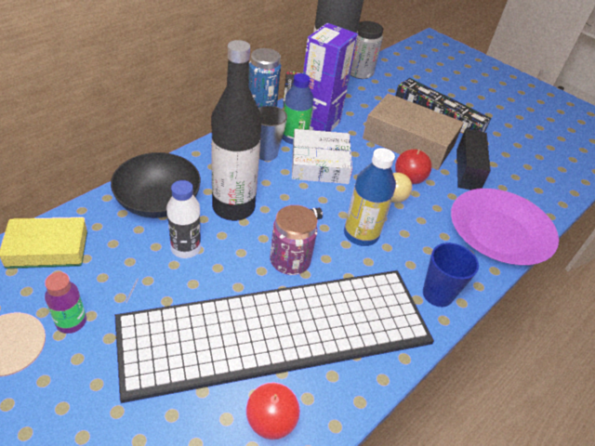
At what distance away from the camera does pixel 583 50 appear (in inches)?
82.71

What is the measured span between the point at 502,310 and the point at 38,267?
1.415m

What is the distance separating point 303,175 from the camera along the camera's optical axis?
988mm

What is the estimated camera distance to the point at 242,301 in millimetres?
777

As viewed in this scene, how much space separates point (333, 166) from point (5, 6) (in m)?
0.664

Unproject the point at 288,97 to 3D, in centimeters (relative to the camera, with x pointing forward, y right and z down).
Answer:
(100.6, -1.7, -23.5)

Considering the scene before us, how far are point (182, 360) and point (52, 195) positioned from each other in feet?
2.489

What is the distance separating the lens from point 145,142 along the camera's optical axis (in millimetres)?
1394

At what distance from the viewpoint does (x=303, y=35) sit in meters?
1.622

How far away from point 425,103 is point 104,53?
705 mm

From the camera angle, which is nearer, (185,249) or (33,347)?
(33,347)

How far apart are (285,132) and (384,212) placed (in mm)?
305

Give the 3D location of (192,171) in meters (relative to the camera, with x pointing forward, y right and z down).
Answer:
(0.929, -0.183, -0.090)

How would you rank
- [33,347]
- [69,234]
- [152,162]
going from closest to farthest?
1. [33,347]
2. [69,234]
3. [152,162]

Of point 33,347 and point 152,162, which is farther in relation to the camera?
point 152,162

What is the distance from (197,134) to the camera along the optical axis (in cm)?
152.6

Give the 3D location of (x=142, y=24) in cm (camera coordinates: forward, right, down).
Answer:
(118.2, -34.6, -44.4)

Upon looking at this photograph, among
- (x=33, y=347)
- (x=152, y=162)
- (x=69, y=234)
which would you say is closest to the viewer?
(x=33, y=347)

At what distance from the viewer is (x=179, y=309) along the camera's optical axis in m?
0.754

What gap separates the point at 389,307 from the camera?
799 mm

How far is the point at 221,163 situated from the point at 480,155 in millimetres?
494

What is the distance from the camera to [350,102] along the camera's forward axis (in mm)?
1191
